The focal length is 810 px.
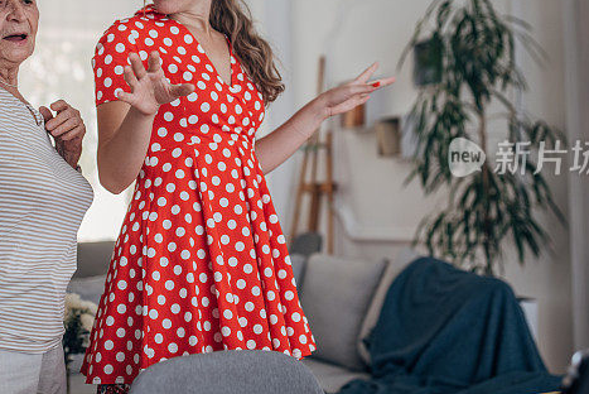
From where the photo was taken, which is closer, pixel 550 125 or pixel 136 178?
pixel 136 178

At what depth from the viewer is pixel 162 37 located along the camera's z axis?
1.37 metres

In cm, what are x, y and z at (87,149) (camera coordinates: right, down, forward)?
(-136, -31, 523)

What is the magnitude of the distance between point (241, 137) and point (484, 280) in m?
1.96

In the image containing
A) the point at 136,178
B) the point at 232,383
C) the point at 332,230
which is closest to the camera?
the point at 232,383

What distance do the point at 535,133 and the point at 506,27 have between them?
49 cm

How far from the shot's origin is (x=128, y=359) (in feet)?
4.46

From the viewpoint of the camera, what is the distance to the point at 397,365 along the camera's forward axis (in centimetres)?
331

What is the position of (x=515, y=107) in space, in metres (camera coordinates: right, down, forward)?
(1.06, -0.43, 3.98)

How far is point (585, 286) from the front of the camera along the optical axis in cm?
351

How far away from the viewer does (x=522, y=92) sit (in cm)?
396

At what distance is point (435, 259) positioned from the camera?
3.55 meters

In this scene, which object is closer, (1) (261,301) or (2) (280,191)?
(1) (261,301)

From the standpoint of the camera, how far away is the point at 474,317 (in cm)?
315

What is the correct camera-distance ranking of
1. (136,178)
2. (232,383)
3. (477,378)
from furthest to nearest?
(477,378), (136,178), (232,383)

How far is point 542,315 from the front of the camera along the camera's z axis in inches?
157

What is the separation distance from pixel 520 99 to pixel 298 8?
230cm

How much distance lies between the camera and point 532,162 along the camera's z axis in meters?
3.76

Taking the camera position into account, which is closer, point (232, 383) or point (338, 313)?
point (232, 383)

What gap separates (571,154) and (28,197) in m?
2.93

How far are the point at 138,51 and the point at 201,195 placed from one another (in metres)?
0.26

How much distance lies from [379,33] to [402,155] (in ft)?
2.67

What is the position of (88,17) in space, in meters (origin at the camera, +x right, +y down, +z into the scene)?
(-1.40, -1.23, 5.38)
